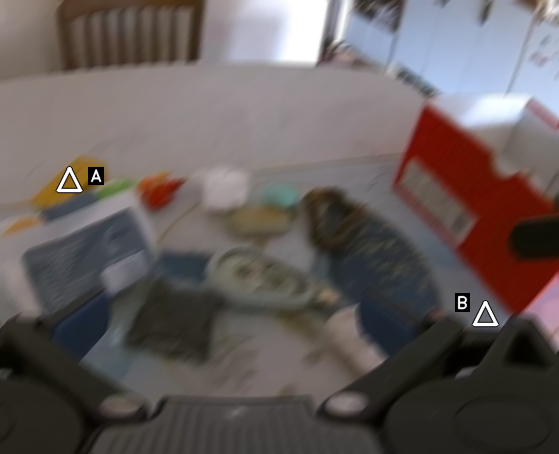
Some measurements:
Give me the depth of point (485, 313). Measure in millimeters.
About 311 millimetres
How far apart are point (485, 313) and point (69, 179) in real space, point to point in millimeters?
About 387 millimetres
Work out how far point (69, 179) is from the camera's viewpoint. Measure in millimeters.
About 292 millimetres
